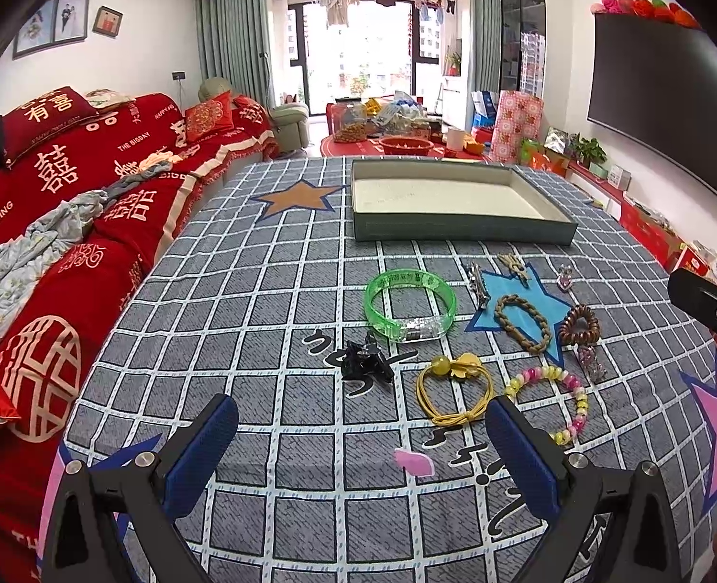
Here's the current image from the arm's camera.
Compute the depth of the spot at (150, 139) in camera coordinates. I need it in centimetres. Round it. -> The camera is 138 cm from the spot at (150, 139).
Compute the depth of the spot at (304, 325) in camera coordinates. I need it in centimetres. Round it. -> About 23 cm.
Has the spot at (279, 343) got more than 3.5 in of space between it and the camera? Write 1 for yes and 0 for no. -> 1
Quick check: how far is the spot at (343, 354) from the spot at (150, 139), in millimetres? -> Around 2071 mm.
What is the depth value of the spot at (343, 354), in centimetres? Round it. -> 21 cm or so.
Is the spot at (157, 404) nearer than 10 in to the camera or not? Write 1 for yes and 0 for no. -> 1
